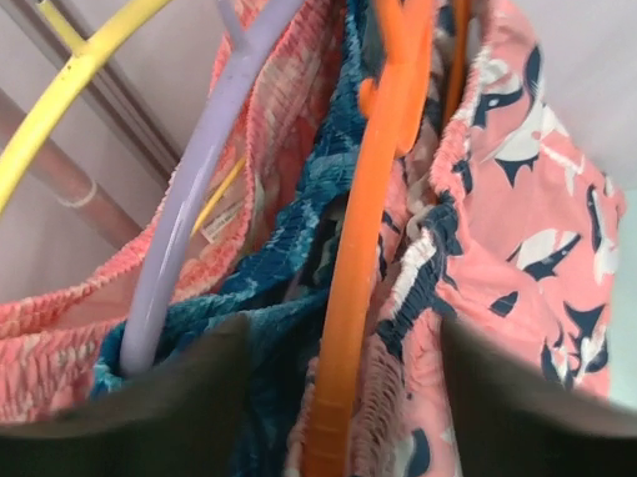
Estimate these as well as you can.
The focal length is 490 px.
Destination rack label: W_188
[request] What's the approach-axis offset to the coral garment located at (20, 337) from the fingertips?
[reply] 0.018m.
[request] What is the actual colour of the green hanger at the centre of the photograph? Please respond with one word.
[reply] Orange
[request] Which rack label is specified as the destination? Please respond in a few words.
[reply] W_188
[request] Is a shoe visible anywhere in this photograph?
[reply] No, none is visible.
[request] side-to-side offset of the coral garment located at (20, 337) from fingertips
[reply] 0.127m to the left.
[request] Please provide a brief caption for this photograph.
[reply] Garments hanging on colourful hangers
